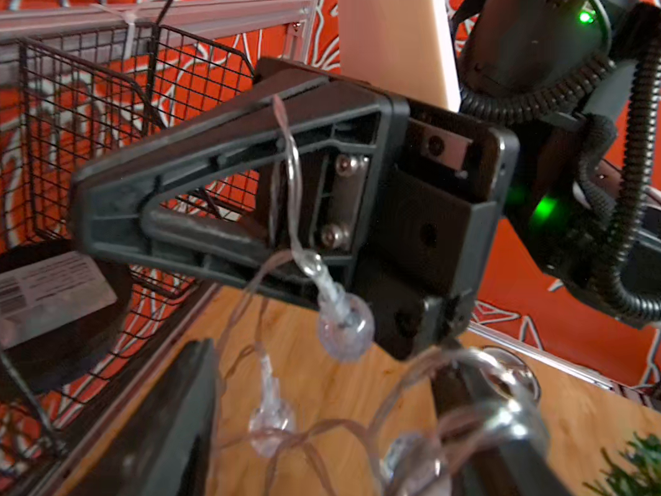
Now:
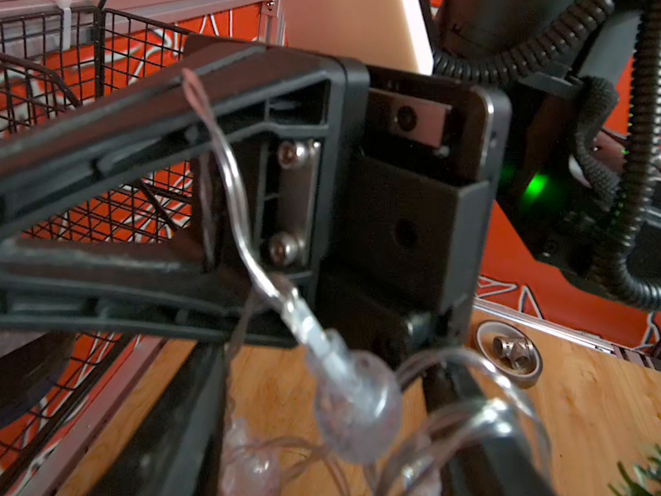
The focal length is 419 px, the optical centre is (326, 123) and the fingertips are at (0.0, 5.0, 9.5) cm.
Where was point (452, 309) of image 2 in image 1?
[459, 297]
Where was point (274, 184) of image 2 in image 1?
[328, 186]
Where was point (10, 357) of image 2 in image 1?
[77, 322]
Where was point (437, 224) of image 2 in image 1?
[453, 231]
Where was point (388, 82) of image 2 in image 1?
[423, 114]
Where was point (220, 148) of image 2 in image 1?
[290, 155]
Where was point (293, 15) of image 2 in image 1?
[349, 55]
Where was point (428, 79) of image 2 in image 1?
[455, 115]
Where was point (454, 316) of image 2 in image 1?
[460, 303]
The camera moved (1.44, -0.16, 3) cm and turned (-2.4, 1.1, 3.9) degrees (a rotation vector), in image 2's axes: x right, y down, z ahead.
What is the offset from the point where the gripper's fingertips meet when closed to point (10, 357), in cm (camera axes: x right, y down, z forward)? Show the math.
Same point in image 1: (77, 322)
Lens distortion: small
With the camera's turn undone = (77, 322) rotated by (2.4, -1.1, -3.9) degrees = (85, 319)
Shift in x = 85 - 10 = 75 px
Pixels from centre = 85 - 326 = -241 px
Depth = (focal length · move right - pixels from centre · move ahead) / shift = (419 · 1.44 - (-241) · 3) / 75 = (603.36 - (-723)) / 75 = 1326.36 / 75 = 17.7 cm
Right of the camera ≈ -13.4 cm
Down from the camera ≈ 9.3 cm
From the fingertips = (right, down, depth) - fingertips = (-13.4, 9.3, 17.7) - (0.0, 5.0, 9.5) = (-13.4, 4.3, 8.2) cm
Between the fingers? no
